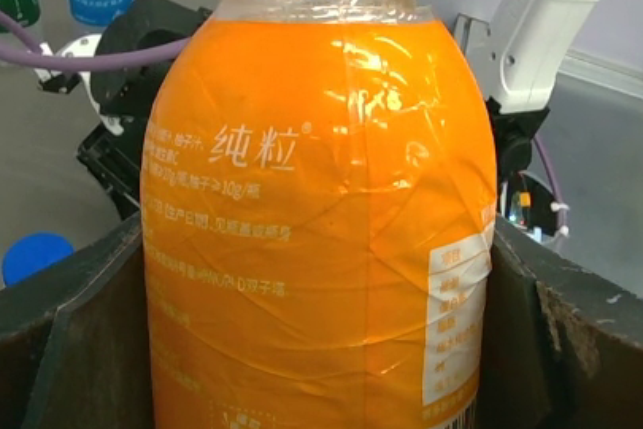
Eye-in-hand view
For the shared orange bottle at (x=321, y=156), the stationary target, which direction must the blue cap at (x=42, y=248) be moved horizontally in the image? Right.
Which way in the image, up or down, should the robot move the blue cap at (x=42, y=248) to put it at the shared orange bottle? Up.
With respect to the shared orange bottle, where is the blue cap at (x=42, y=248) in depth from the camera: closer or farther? Farther.
